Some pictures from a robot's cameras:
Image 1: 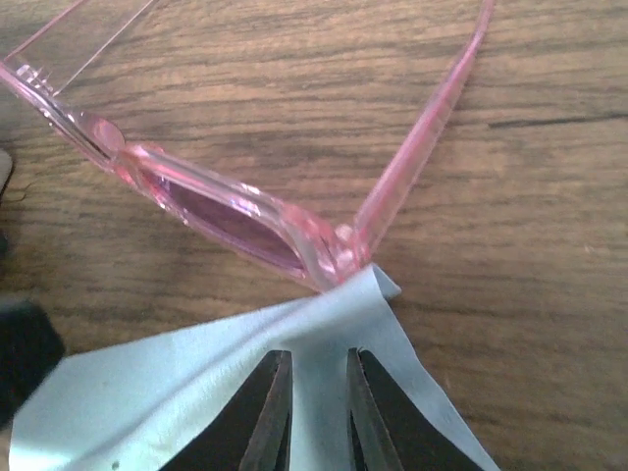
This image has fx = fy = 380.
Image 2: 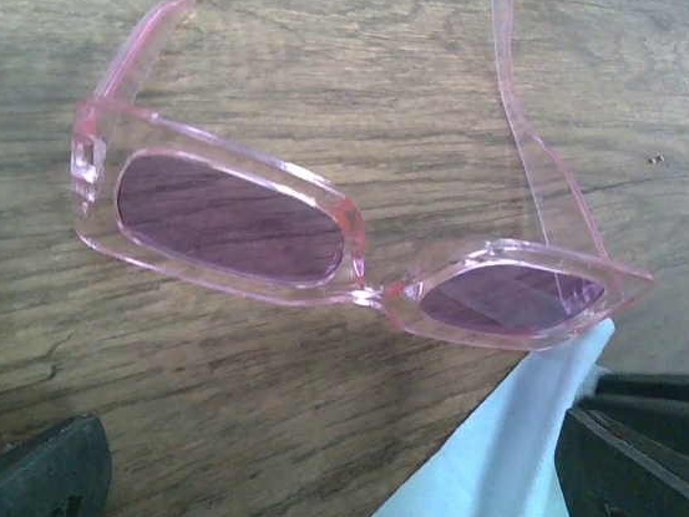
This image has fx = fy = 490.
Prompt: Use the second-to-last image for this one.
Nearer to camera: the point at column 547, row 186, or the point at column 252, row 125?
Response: point at column 547, row 186

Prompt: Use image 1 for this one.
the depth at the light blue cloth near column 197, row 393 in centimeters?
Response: 10.7

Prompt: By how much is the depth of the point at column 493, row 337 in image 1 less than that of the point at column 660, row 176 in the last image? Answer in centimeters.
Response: 14.0

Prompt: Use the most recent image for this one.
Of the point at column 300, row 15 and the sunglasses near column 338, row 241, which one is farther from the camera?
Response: point at column 300, row 15

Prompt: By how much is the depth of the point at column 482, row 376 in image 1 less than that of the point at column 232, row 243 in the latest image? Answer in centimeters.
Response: 3.9

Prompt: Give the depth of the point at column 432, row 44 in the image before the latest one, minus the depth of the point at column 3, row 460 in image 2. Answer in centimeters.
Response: 5.2

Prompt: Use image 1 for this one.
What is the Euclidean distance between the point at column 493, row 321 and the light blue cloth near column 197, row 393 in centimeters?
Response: 8.1

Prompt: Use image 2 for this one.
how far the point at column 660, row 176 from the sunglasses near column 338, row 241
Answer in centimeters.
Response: 17.8

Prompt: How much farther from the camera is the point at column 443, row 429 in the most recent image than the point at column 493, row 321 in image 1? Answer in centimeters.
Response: 4.0

